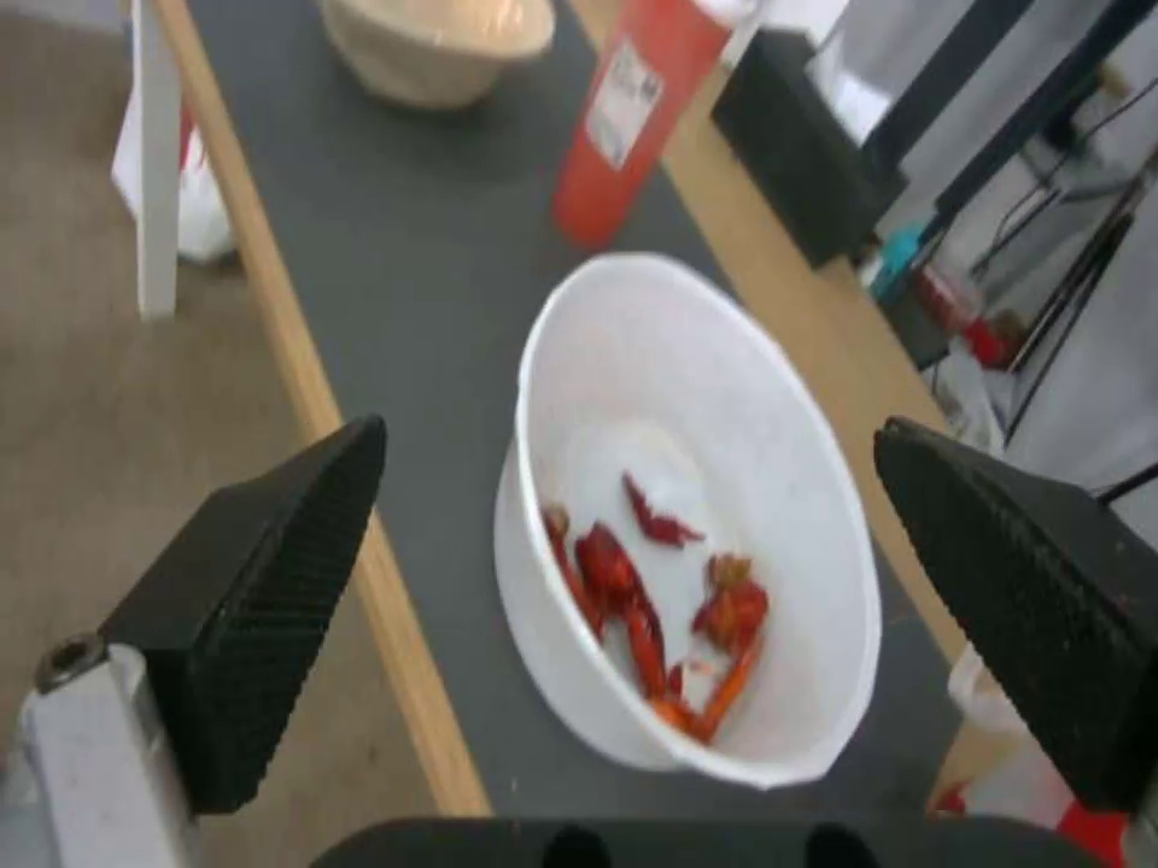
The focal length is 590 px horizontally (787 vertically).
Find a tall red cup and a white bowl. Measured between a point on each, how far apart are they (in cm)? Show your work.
Tall red cup: pixel (665, 44), depth ~ 38.0 cm
White bowl: pixel (649, 377), depth ~ 40.9 cm
Difference across the image ~ 16.2 cm
Depth difference = 40.9 - 38.0 = 2.9 cm
Straight-line distance = sqrt(difference across the image**2 + depth difference**2) = sqrt(16.2**2 + 2.9**2) = 16.5 cm
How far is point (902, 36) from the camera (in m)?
0.792
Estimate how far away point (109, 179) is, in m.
1.178
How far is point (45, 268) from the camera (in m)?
1.053
